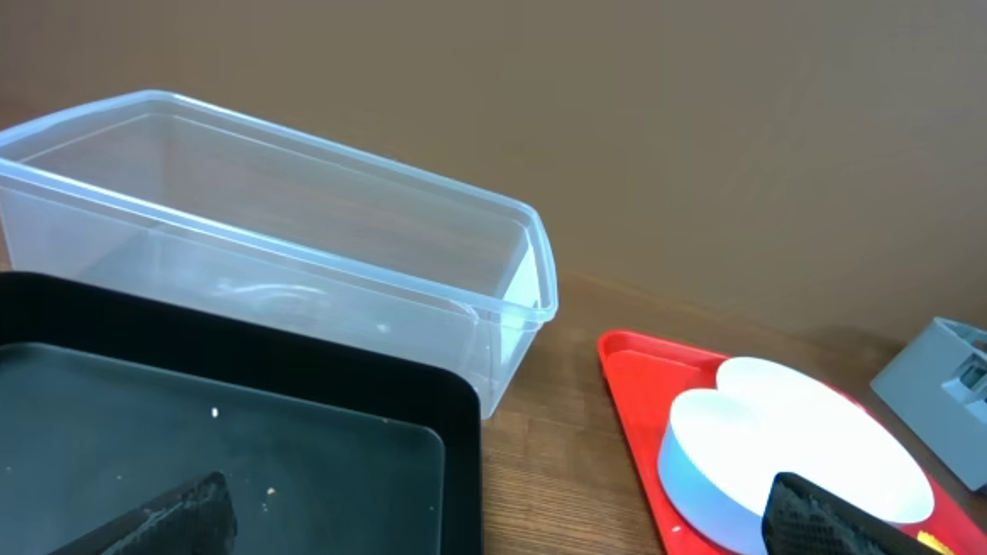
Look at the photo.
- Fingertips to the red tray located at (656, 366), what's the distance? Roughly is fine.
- around 43 cm
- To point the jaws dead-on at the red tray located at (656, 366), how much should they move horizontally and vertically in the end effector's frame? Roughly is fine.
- right: 14 cm; down: 20 cm
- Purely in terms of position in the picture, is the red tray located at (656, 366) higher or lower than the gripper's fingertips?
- higher
